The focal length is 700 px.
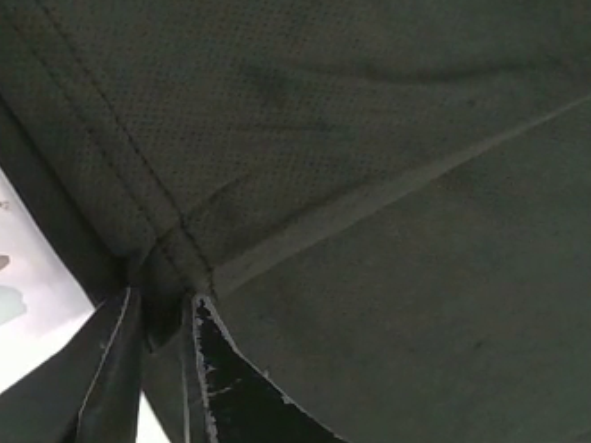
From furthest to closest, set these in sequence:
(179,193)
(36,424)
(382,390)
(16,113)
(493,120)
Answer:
(382,390)
(493,120)
(179,193)
(16,113)
(36,424)

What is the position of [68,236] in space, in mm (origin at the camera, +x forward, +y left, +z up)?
(149, 50, -3)

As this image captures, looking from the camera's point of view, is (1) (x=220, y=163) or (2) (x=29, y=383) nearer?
(2) (x=29, y=383)

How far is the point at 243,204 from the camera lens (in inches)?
6.25

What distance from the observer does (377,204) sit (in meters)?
0.176

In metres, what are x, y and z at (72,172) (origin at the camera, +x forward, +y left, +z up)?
(0.141, 0.047, 0.010)

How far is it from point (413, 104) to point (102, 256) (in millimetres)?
80

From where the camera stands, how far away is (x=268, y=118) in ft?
0.504

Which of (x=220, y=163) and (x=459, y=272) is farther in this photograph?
(x=459, y=272)

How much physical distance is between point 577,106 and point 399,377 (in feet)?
0.285

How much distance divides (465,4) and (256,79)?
5.2 cm

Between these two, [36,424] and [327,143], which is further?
[327,143]

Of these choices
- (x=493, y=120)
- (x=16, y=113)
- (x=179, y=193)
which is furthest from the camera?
(x=493, y=120)

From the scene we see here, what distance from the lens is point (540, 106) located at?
181mm

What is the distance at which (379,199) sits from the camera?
0.175 meters

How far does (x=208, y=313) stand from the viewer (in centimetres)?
12.6

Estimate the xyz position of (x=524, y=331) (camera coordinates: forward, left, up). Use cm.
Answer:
(21.4, -6.5, -3.2)

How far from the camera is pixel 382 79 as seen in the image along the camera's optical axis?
16.1 centimetres

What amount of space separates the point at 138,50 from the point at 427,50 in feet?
0.218

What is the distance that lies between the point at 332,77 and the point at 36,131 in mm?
65

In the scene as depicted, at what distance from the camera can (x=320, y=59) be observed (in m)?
0.153

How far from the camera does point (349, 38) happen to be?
15.3 centimetres
